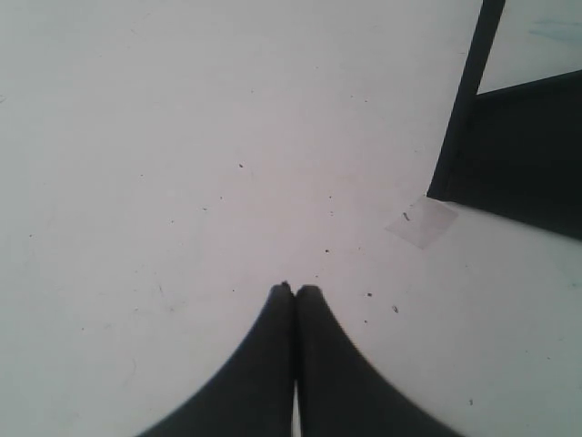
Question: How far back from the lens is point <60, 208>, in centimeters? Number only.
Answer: 34.3

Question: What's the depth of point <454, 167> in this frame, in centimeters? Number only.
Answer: 35.4

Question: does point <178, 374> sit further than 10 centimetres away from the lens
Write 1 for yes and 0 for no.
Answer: 1

